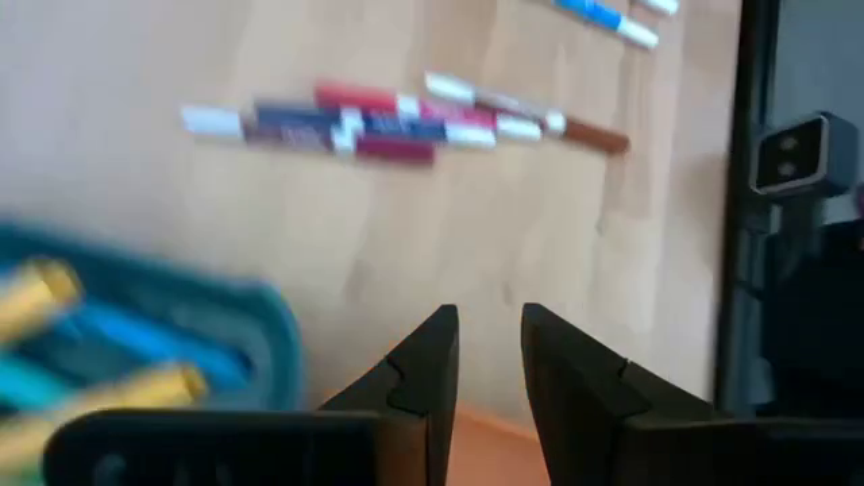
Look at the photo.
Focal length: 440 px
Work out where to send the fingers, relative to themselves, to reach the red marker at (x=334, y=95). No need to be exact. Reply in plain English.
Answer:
You'd move 7 cm left, 5 cm up and 18 cm forward.
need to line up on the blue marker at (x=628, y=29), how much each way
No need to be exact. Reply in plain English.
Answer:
You'd go 12 cm right and 10 cm up.
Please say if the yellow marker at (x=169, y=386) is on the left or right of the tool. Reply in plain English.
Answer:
Easy: left.
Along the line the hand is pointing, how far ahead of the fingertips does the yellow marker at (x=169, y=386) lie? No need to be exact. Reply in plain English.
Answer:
It's 7 cm.
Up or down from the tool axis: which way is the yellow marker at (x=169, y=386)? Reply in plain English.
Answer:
To aim directly at the yellow marker at (x=169, y=386), the end effector must shift, in its own frame, down.
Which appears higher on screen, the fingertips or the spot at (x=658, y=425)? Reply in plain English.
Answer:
The fingertips are higher in the camera image.
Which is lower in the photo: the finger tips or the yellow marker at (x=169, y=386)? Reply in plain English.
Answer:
The yellow marker at (x=169, y=386) is lower in the photo.
